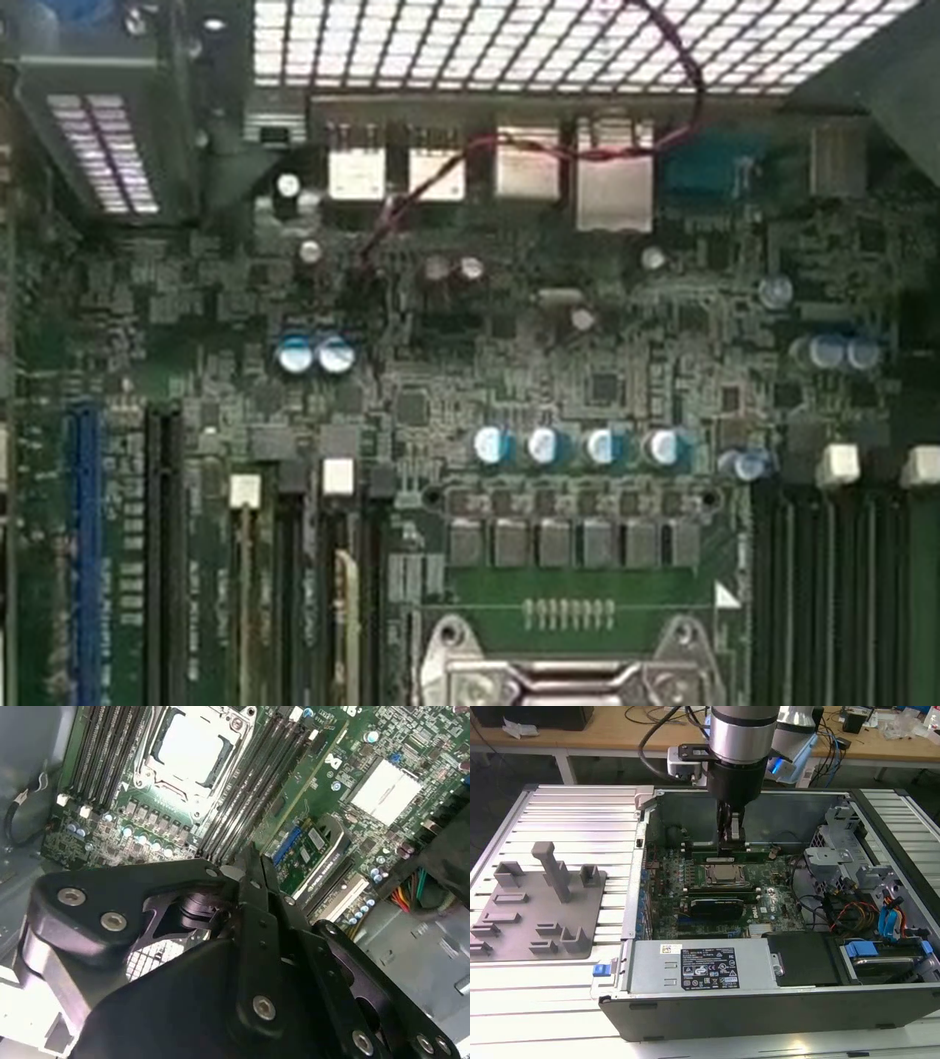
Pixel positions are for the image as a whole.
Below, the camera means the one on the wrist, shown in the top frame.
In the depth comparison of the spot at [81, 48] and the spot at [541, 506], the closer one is the spot at [81, 48].
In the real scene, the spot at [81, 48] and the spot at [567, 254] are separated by 6 in, point to point.
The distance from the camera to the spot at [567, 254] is 11 in.
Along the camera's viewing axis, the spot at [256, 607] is 10 in out.
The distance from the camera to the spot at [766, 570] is 11 in.
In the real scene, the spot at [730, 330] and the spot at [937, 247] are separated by 2 in, point to point.
